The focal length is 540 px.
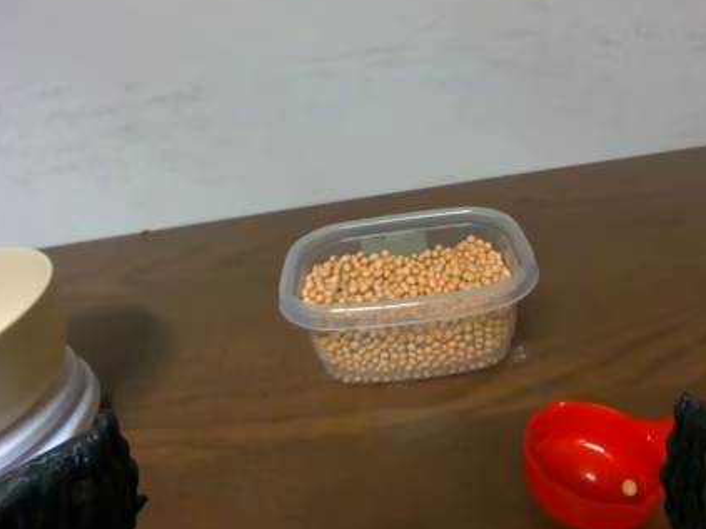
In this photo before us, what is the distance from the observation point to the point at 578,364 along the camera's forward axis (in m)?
0.34

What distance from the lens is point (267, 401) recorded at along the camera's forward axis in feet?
1.18

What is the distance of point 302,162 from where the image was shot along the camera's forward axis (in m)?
0.60

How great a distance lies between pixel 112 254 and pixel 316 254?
1.038 feet

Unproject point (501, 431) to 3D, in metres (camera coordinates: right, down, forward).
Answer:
(0.085, 0.095, 0.302)

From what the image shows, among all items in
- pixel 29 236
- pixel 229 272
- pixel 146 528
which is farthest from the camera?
pixel 29 236

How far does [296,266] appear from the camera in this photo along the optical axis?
36.7cm

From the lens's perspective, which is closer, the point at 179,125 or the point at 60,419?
the point at 60,419

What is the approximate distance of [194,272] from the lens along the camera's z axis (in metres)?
0.53

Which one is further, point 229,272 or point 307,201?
point 307,201

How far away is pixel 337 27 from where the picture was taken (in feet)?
1.74

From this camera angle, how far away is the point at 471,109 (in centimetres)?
57.4

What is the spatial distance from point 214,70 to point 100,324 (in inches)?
10.45

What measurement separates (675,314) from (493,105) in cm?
30.4

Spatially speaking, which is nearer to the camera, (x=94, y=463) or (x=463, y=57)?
(x=94, y=463)

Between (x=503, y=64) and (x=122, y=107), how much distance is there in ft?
1.28

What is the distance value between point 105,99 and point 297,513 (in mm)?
460

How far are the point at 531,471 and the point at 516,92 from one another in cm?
43.3

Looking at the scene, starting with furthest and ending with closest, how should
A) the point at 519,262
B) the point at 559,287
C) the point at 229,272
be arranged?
the point at 229,272 > the point at 559,287 > the point at 519,262

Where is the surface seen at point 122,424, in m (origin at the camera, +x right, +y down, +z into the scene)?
(-0.151, 0.105, 0.363)

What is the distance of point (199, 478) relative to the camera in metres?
0.31

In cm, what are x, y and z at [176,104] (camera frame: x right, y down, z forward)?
(-17.8, -16.2, 56.2)

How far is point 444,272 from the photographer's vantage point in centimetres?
37.2
